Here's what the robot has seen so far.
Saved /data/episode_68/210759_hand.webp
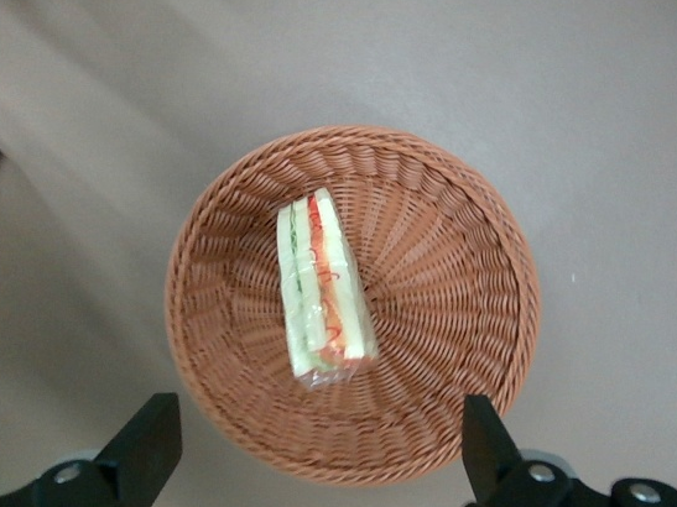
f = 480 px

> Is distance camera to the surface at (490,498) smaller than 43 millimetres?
No.
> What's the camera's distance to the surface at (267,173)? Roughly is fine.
~373 millimetres.
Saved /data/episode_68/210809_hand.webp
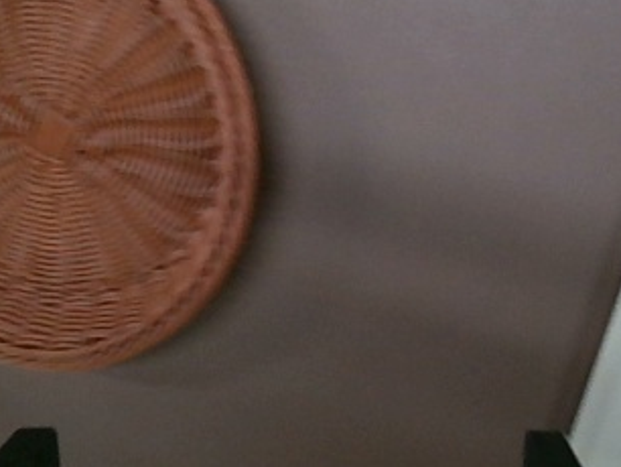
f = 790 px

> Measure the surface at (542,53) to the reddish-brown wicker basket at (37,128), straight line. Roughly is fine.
~328 millimetres.
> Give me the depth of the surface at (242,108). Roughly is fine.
~449 millimetres.
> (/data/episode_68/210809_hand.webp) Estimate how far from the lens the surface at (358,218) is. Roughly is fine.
~509 millimetres.
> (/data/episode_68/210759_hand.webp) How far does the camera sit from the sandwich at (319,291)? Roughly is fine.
~329 millimetres.
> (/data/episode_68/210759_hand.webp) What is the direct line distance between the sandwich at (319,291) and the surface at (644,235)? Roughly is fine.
~286 millimetres.
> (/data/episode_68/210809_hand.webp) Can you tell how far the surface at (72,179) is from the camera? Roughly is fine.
~529 millimetres.
